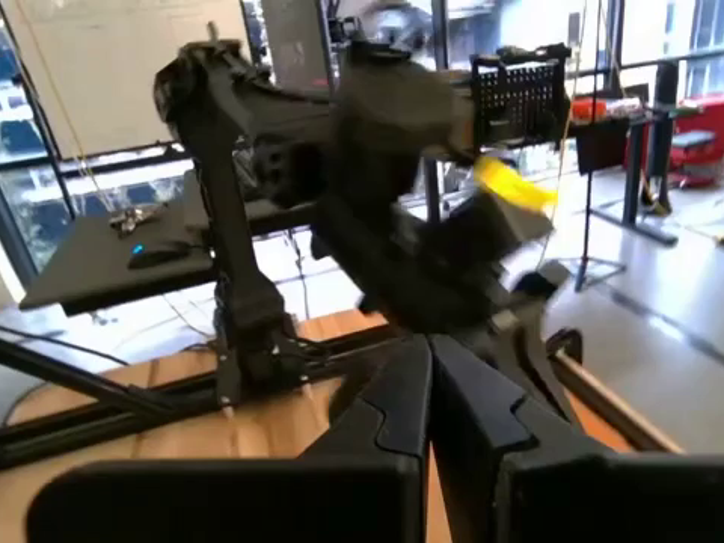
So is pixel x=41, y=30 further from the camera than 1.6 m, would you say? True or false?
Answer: true
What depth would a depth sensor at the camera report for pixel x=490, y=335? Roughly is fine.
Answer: Approximately 0.3 m.
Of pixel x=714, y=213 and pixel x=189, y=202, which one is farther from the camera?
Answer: Pixel x=714, y=213, I'd say.
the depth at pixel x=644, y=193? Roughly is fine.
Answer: I'd estimate 3.4 m.
